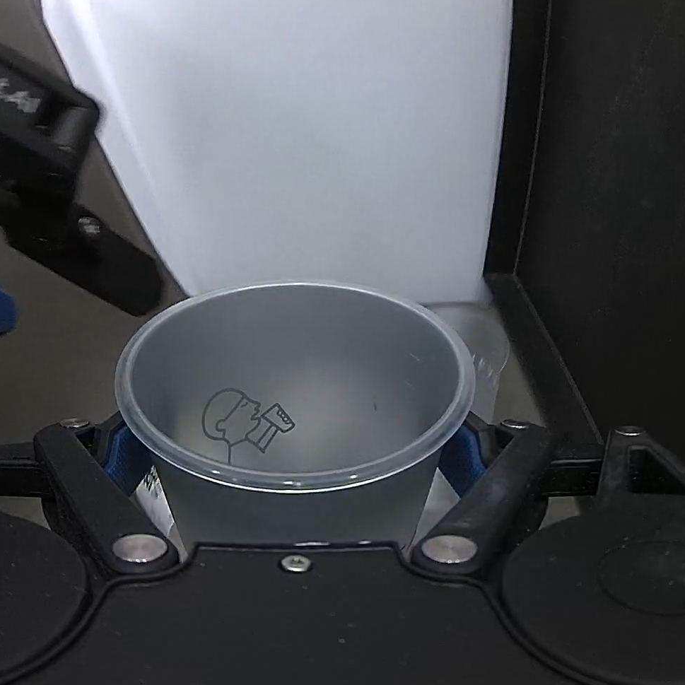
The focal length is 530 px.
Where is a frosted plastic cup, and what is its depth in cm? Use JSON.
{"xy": [290, 411], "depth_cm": 16.2}
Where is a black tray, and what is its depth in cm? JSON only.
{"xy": [667, 258], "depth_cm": 26.0}
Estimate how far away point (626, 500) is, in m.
0.062
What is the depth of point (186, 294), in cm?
59.3
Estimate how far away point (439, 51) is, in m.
0.434
